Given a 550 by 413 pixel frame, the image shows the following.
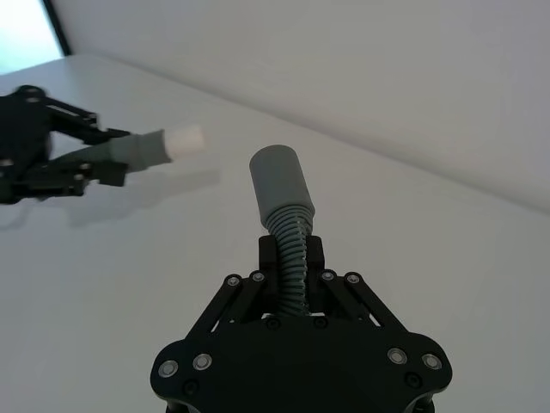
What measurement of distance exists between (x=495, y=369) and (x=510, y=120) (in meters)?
0.21

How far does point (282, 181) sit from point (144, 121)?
0.31 meters

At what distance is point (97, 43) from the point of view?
2.097ft

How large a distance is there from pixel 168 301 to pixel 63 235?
12.4 cm

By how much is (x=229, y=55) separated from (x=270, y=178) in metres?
0.34

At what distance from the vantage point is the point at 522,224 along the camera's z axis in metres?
0.29

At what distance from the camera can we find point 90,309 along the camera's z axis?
24.2 cm

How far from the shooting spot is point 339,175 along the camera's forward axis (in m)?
0.34

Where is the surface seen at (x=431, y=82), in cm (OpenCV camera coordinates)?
(14.6, -11.7, 31.6)

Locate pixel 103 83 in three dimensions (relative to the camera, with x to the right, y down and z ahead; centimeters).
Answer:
(-26.3, -18.7, 50.9)

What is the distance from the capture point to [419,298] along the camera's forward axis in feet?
0.80

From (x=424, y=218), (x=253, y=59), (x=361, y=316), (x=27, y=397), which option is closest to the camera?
(x=361, y=316)

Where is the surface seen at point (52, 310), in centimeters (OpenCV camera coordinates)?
(-16.2, 7.5, 24.1)

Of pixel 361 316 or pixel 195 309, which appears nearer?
pixel 361 316

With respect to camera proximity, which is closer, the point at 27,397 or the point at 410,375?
the point at 410,375

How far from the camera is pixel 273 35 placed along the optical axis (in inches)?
15.50

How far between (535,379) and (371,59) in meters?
0.29

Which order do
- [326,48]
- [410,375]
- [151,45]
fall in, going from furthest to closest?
[151,45] → [326,48] → [410,375]

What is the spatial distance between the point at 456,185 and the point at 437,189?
2.2 cm

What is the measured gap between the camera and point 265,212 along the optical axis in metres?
0.18

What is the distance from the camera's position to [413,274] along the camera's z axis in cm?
25.6

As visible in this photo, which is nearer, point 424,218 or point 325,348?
point 325,348

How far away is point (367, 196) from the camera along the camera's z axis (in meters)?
0.32
